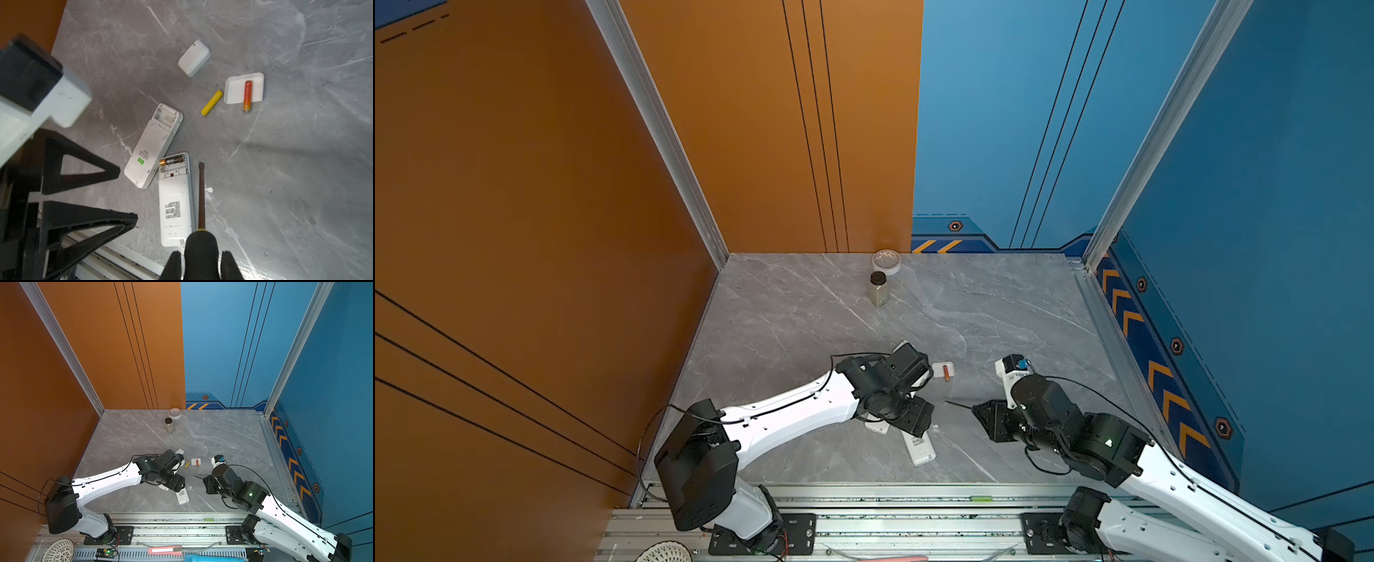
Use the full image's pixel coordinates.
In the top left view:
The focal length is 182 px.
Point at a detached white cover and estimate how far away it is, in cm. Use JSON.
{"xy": [234, 89], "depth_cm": 27.7}
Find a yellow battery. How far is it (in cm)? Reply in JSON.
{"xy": [211, 102], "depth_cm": 28.4}
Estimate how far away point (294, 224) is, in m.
0.21
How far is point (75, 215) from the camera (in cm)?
13.2
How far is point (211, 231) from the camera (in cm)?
25.5
